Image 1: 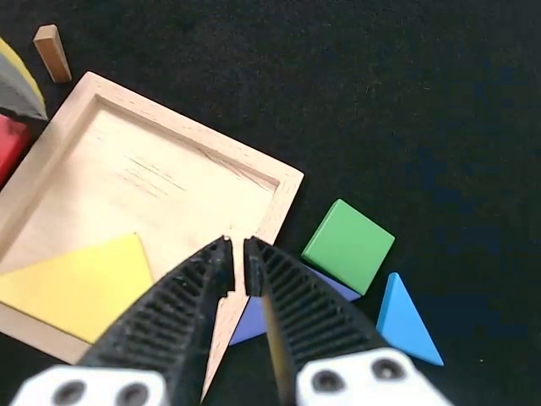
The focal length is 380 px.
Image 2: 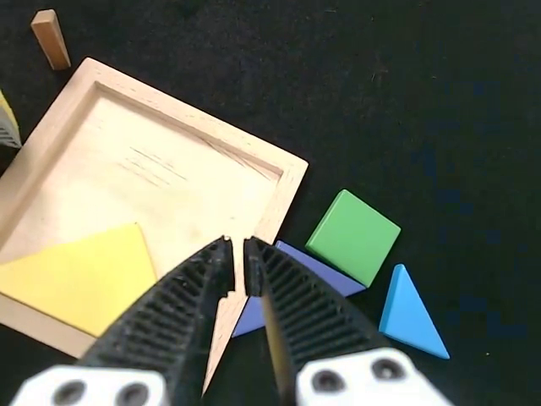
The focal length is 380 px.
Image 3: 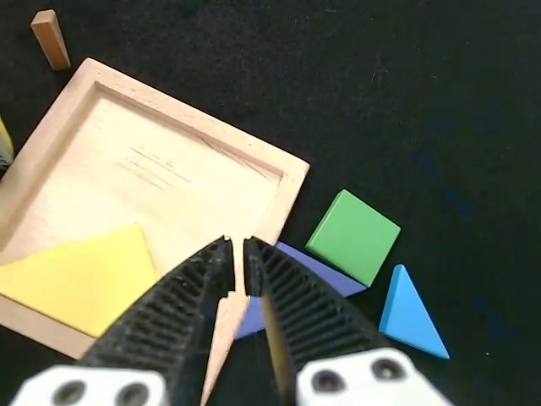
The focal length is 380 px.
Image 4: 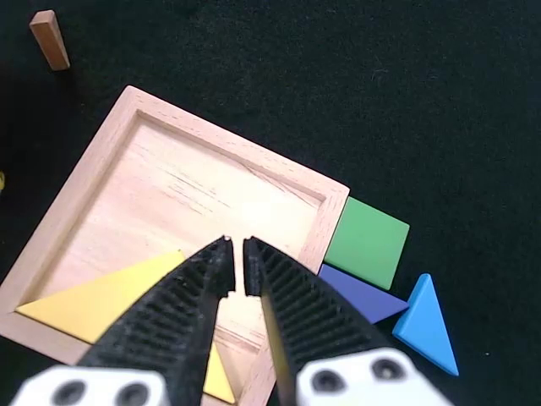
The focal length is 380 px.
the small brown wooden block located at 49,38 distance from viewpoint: 0.171 m.
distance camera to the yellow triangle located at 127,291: 0.165 m.
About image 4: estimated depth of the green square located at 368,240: 0.187 m.
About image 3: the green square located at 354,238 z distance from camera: 0.187 m.
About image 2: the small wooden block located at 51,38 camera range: 0.173 m.
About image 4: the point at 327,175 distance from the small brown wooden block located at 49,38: 0.144 m.
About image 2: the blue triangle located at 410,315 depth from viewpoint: 0.183 m.
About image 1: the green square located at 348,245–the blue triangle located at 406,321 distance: 0.045 m.
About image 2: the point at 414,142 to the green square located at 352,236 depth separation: 0.029 m.
